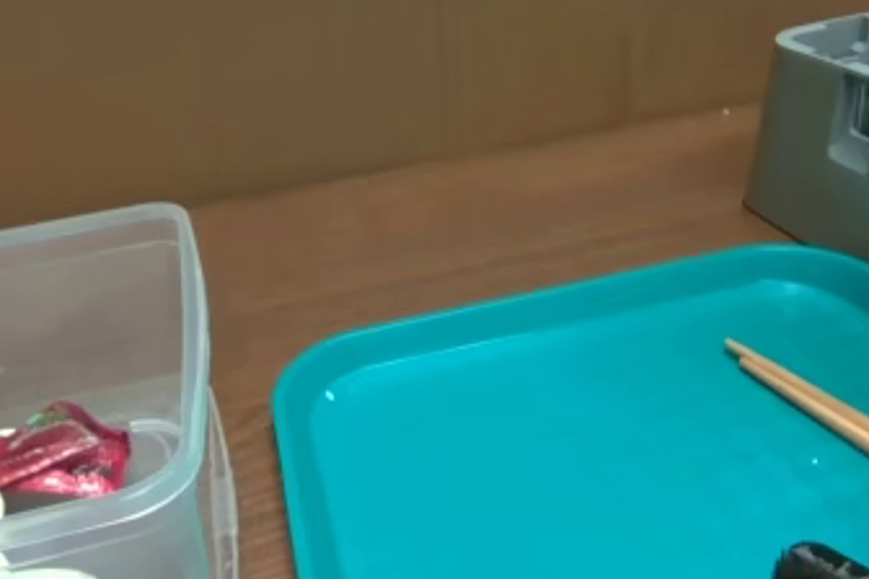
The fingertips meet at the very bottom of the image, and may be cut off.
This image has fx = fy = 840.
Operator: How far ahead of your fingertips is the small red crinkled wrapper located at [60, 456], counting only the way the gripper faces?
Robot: 0.194 m
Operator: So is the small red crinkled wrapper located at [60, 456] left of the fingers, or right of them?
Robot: left
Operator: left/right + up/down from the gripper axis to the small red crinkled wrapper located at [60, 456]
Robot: left by 0.121 m / down by 0.136 m
